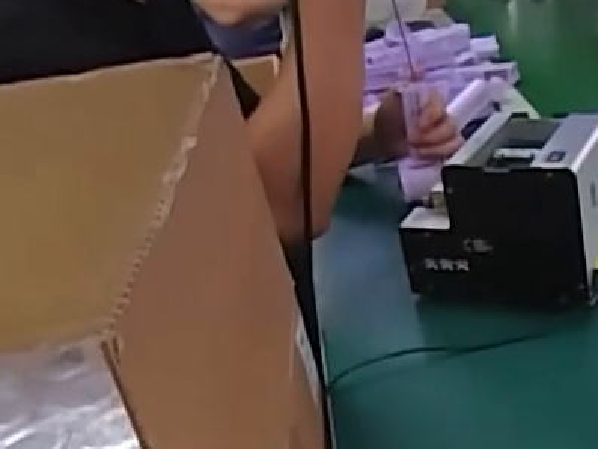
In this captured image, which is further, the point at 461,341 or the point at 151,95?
the point at 461,341

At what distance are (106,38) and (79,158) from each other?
0.356 meters

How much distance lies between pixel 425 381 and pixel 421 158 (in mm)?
358

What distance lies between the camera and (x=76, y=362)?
761 mm

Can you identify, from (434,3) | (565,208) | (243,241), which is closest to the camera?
(565,208)

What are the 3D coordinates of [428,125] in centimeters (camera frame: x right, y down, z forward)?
(15.0, -11.4, 101.7)

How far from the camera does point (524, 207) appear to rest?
74.3 cm

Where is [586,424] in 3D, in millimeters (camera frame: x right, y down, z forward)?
(228, 162, 677)

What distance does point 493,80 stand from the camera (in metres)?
1.374

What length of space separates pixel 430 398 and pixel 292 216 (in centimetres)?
23.0

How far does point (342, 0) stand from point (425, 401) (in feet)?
1.813

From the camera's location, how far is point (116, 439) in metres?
0.645

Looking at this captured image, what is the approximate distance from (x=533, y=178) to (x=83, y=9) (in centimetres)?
52.3

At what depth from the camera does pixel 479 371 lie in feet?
2.473

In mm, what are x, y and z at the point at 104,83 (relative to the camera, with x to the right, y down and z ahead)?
(-126, -96, 651)

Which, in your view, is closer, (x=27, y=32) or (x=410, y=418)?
(x=410, y=418)

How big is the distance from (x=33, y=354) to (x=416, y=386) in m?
0.303

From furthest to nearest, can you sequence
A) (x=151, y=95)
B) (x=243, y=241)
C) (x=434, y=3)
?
(x=434, y=3), (x=243, y=241), (x=151, y=95)

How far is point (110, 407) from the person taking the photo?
674 mm

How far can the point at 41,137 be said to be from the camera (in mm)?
690

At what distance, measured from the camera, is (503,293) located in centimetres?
82.9

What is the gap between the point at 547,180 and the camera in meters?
0.725

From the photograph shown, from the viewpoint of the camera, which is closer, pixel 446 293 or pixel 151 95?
pixel 151 95
